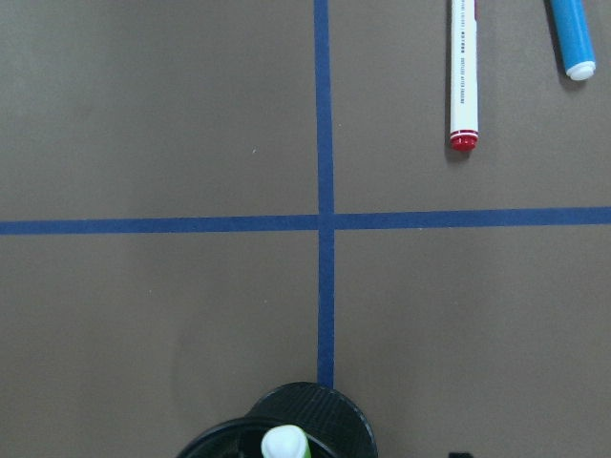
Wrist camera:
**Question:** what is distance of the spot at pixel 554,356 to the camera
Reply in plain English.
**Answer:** 0.233 m or so.

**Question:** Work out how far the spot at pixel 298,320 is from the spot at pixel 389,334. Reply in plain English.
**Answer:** My estimate is 0.052 m.

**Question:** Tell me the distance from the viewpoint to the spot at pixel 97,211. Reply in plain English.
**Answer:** Estimated at 0.285 m.

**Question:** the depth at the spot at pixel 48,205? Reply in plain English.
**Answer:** Roughly 0.292 m.

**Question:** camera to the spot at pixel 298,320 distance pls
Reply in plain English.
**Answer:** Roughly 0.256 m.

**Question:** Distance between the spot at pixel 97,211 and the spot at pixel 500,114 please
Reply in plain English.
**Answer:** Straight line: 0.255 m.

